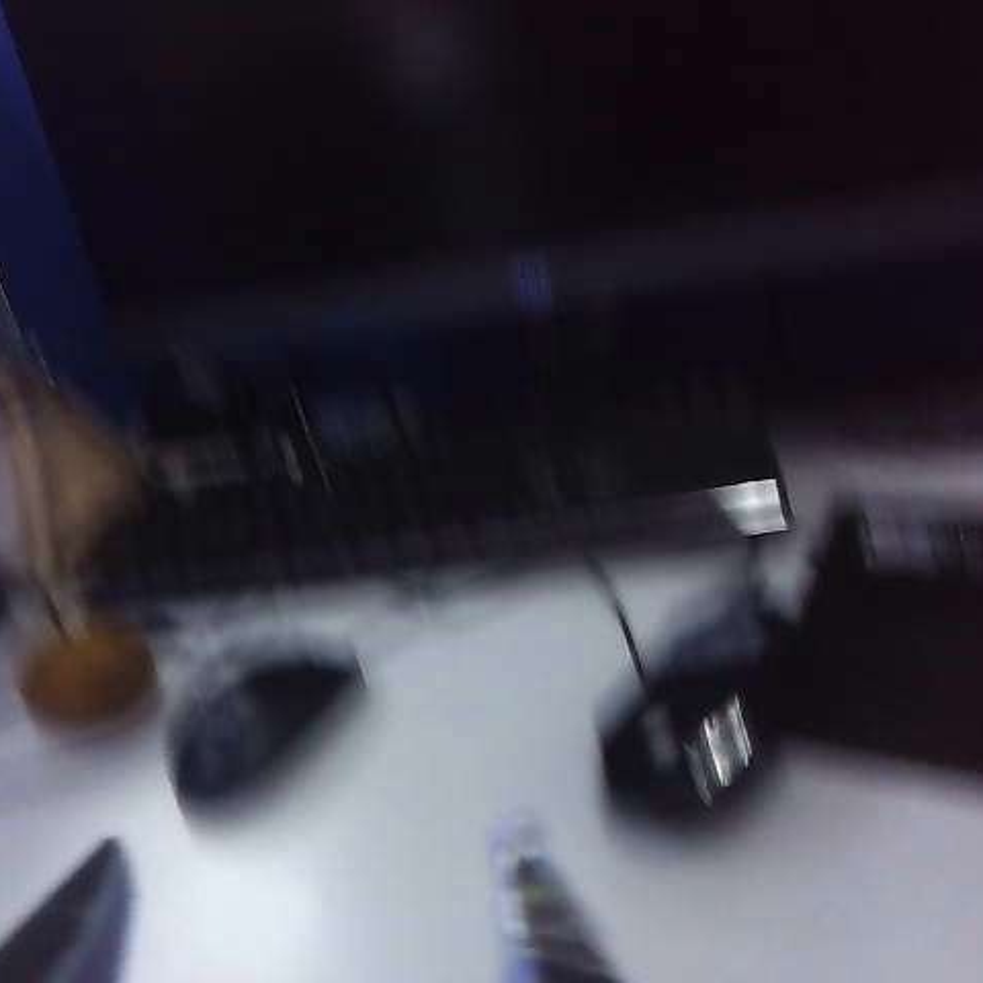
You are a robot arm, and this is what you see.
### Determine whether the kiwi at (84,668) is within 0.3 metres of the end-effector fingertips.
Nope.

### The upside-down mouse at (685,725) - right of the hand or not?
Yep.

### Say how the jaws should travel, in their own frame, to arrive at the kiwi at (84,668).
0.158 metres left, then 0.246 metres down, then 0.293 metres forward.

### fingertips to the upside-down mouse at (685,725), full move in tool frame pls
0.111 metres right, then 0.175 metres down, then 0.190 metres forward.

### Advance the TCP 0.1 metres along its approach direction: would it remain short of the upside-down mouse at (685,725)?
Yep.

